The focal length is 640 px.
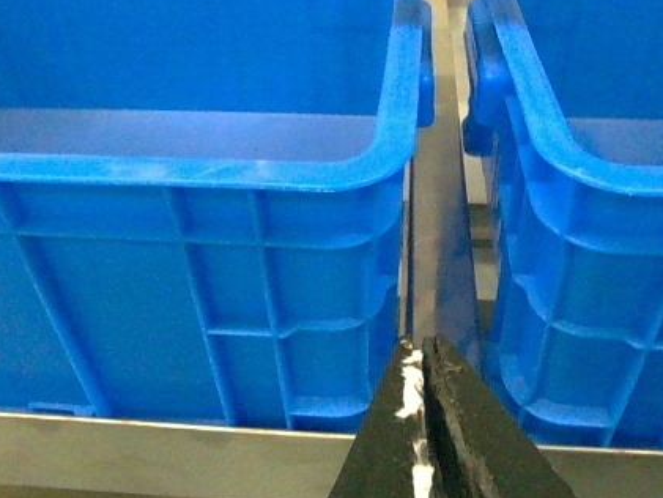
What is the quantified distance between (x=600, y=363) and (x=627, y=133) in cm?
30.5

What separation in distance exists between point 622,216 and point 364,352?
119mm

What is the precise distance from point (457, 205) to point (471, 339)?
0.114m

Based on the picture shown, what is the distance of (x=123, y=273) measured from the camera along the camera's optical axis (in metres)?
0.245

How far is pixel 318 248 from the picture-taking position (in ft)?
0.731

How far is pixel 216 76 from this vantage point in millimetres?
522

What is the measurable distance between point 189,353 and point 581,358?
6.41 inches

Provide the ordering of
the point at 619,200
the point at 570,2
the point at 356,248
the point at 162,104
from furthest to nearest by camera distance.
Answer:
the point at 162,104 → the point at 570,2 → the point at 356,248 → the point at 619,200

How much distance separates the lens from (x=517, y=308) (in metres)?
0.276

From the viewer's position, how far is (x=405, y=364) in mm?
94

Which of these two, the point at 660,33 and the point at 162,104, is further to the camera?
the point at 162,104

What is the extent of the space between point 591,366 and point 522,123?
0.104 metres

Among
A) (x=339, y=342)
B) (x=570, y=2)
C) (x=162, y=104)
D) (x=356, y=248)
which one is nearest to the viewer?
(x=356, y=248)

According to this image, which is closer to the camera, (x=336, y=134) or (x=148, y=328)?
(x=148, y=328)

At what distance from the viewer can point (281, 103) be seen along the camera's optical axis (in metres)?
0.532

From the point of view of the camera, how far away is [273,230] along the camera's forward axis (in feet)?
0.726

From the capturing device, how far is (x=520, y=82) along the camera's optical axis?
24.3cm

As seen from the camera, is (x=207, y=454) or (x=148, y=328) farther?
(x=207, y=454)

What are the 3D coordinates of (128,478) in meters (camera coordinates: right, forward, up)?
(-0.104, 0.337, -0.118)

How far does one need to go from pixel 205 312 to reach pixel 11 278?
77 mm

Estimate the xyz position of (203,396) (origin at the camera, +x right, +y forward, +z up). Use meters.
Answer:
(-0.058, 0.294, -0.067)

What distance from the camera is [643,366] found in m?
0.250

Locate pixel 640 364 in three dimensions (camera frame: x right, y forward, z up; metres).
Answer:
(0.121, 0.245, -0.046)
